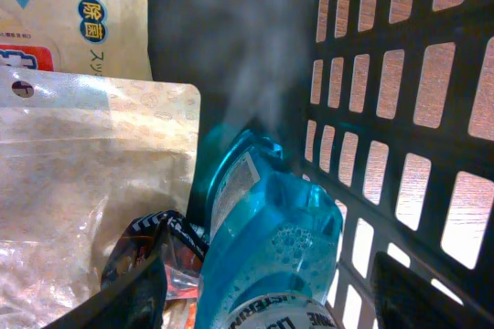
1. Required end-effector translation to the teal Listerine bottle?
Right by 0.1 in, then up by 0.5 in, then forward by 0.3 in.
